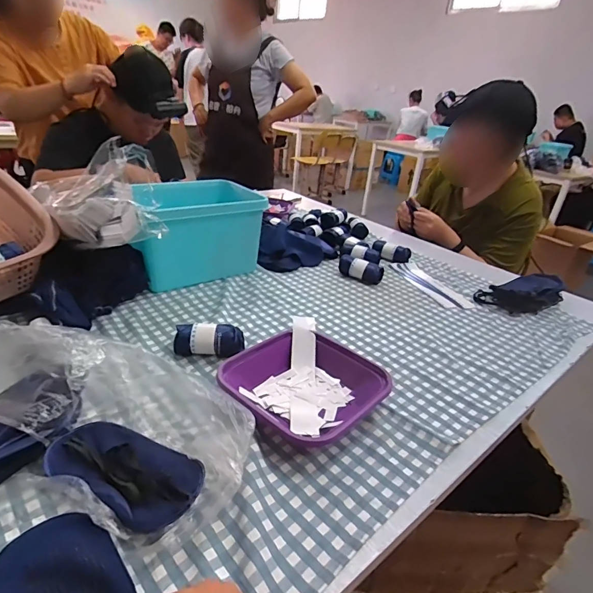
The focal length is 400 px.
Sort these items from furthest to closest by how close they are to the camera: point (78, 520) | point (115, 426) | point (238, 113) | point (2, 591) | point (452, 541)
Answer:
point (238, 113)
point (452, 541)
point (115, 426)
point (78, 520)
point (2, 591)

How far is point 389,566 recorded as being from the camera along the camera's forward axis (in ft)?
2.353

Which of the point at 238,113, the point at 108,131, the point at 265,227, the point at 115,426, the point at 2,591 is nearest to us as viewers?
the point at 2,591

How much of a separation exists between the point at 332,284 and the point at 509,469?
1.728ft

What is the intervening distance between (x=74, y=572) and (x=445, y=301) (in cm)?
75.6

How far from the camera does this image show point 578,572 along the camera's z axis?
4.731 ft

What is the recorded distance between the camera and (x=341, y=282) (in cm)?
87.4

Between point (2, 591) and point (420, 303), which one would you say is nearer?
point (2, 591)

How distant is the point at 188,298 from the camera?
2.438 feet

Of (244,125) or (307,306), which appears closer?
(307,306)

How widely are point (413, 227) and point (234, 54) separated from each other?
4.010 ft

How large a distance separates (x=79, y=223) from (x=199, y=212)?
8.91 inches

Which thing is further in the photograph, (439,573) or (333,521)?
(439,573)

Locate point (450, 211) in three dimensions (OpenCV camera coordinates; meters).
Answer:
(0.541, -0.296, 1.412)

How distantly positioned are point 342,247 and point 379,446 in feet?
2.084

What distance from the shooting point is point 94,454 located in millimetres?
397

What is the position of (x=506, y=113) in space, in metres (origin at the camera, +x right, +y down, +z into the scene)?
(0.594, -0.516, 1.148)

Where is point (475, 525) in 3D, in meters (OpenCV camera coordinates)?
(0.319, 0.409, 0.684)

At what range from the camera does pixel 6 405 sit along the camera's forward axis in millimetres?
417

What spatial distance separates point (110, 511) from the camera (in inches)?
13.45

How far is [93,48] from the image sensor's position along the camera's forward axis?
4.641 ft

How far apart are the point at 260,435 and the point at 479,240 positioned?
1.169 meters

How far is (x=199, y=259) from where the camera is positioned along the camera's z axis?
0.799 m
